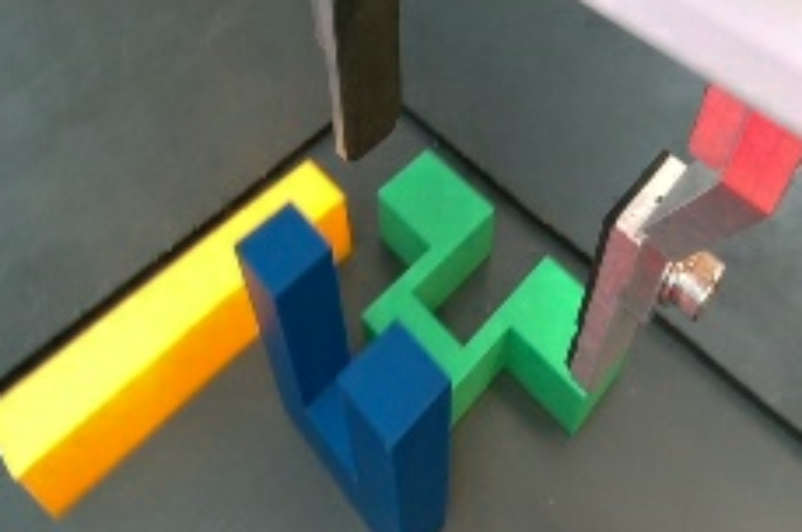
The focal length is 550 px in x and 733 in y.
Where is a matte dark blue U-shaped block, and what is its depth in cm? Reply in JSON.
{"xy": [379, 421], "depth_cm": 19.1}
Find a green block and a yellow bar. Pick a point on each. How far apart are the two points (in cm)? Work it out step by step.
Green block: pixel (432, 215), depth ≈ 33.6 cm
Yellow bar: pixel (85, 407), depth ≈ 26.5 cm
Offset in the image plane ≈ 18.8 cm
Depth offset = 33.6 - 26.5 = 7.1 cm
Straight-line distance = sqrt(offset in the image plane^2 + depth offset^2) = sqrt(18.8^2 + 7.1^2) = 20.1 cm
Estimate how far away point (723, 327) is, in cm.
31.2
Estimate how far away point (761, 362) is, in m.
0.302
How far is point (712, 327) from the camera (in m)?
0.315
